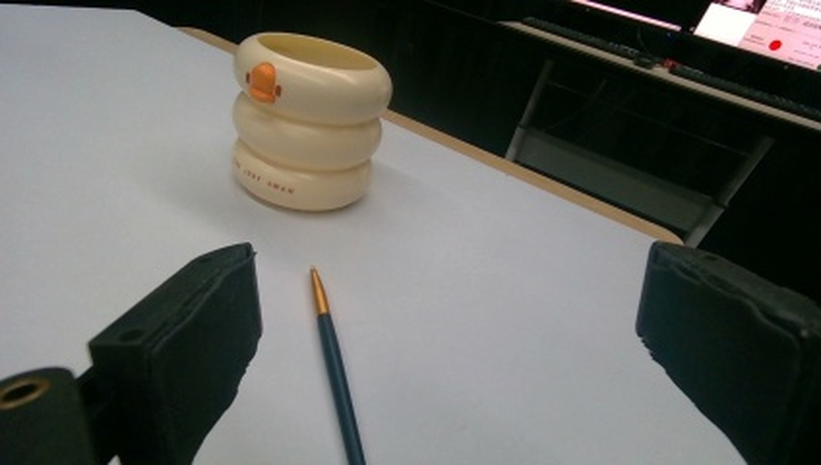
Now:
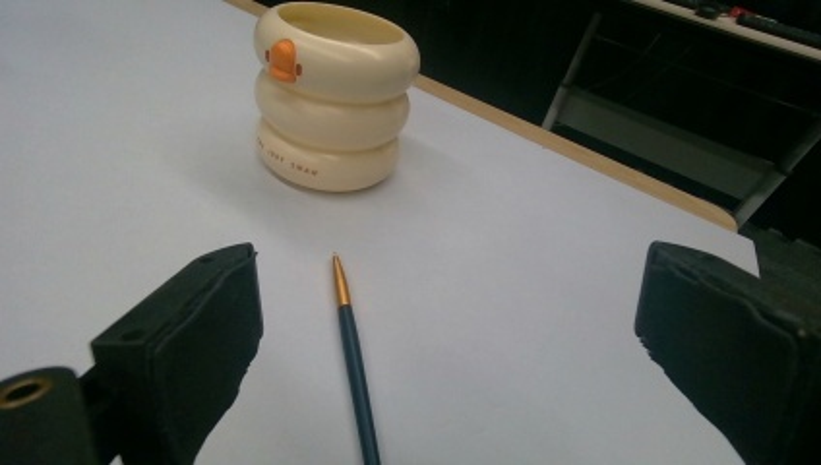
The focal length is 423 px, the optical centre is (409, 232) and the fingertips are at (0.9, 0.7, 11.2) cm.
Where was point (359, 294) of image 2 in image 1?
[338, 305]
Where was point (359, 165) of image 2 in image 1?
[334, 185]
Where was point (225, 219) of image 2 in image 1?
[201, 235]
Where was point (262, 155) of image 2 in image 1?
[238, 176]
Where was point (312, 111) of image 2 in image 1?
[290, 131]
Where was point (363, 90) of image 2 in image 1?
[339, 111]
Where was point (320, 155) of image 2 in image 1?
[296, 175]
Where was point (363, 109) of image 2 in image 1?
[338, 130]
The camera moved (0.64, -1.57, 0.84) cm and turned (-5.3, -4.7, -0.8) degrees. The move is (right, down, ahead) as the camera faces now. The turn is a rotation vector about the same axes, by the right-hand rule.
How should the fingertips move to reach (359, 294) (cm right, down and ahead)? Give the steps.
In image 1: (338, 305)
Lens distortion: small
With the camera's turn undone = (338, 305) rotated by (5.3, 4.7, 0.8) degrees = (373, 264)
Shift in y = 264 - 294 = -30 px
Pixels from centre = 264 - 232 = 32 px
Depth = (focal length * move down - pixels from centre * move ahead) / shift = (423 * (-1.57) - 32 * 0.84) / (-30) = (-664.11 - 26.88) / (-30) = -690.99 / (-30) = 23.0 cm
Right of the camera = (x - centre x) * depth / focal length = (359 - 409) * 23.0 / 423 = -2.7 cm
Down from the camera = (y - centre y) * depth / focal length = (294 - 232) * 23.0 / 423 = 3.4 cm
Offset = (right, down, depth) - fingertips = (-2.7, 3.4, 23.0) - (0.9, 0.7, 11.2) = (-3.6, 2.7, 11.8) cm
Between the fingers? no
